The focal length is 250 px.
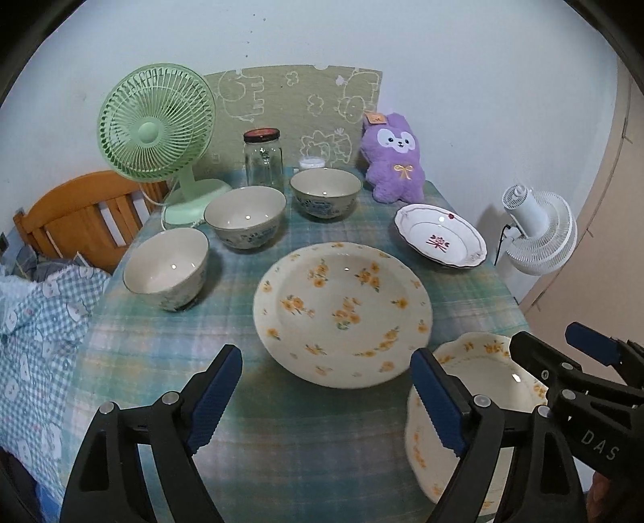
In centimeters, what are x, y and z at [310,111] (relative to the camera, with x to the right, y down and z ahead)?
(-3.4, -38.8, 46.9)

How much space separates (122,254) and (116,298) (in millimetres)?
537

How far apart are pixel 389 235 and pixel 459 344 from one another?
23.6 centimetres

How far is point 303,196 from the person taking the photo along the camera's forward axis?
376 mm

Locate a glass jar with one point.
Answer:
(263,160)

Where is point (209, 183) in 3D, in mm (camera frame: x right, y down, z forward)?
(-269, -228, 500)

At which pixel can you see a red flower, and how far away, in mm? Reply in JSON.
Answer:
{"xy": [440, 240], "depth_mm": 411}

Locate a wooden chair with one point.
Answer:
(81,213)

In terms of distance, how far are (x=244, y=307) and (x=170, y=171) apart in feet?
0.919

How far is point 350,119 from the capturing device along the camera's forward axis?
49.1 centimetres

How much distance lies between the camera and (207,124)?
0.304 meters

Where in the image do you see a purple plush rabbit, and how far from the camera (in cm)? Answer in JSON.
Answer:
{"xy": [392, 159], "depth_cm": 45.2}

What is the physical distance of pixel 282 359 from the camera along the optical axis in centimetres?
22.7

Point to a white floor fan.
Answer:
(537, 233)

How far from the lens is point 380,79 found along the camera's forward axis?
0.413 metres

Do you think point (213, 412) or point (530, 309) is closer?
point (213, 412)

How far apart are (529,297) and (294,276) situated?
1369 mm

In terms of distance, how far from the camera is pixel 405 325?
0.870ft

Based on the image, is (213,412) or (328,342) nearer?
(213,412)

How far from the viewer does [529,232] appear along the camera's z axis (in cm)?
52.9

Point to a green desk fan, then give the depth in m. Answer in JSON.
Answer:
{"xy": [157, 128], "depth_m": 0.251}

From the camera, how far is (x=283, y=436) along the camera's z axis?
20.4 centimetres

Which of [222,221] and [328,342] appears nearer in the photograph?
[328,342]
